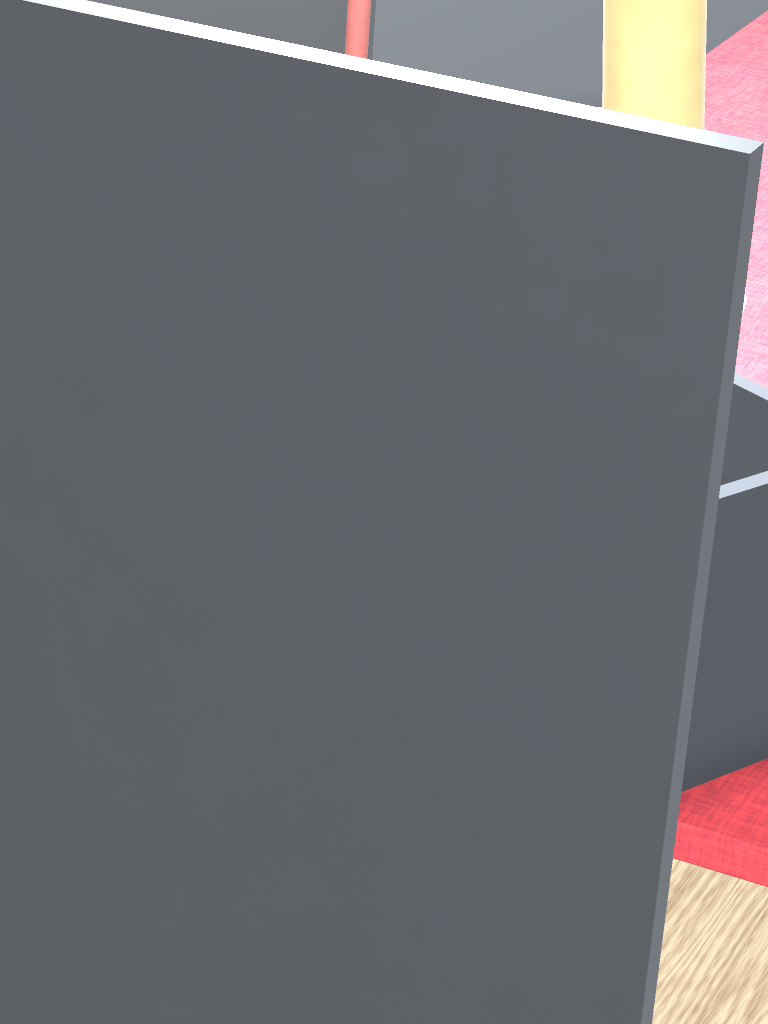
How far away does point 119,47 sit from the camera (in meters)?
1.514

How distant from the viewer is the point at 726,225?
4.610 feet

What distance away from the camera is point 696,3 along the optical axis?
7.859ft

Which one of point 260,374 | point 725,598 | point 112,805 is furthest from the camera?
point 725,598

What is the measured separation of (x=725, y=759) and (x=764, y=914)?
129.1cm

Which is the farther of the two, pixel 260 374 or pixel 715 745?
pixel 715 745

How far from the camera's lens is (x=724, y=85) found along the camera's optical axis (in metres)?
3.443

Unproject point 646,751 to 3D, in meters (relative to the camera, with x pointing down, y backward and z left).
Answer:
(0.122, -1.535, -0.134)

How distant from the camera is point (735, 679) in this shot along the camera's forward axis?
6.604 ft

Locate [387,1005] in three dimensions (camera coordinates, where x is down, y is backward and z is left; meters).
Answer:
(0.275, -1.673, -0.002)

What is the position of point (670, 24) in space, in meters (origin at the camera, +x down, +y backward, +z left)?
(-0.388, -2.388, -0.228)

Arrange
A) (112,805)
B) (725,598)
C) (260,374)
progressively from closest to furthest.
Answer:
1. (260,374)
2. (112,805)
3. (725,598)

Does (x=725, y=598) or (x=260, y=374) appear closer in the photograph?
(x=260, y=374)

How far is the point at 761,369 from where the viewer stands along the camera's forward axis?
2.695 metres

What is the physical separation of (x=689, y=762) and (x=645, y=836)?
0.467m

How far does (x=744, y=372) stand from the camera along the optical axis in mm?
2686

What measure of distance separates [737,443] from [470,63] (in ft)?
12.079

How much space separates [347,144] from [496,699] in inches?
11.86

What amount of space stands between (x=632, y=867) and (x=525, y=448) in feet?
0.770

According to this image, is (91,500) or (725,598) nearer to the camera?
(91,500)

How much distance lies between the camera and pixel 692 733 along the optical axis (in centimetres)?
200.6

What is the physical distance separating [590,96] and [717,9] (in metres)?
0.293

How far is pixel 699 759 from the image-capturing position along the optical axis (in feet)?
6.634
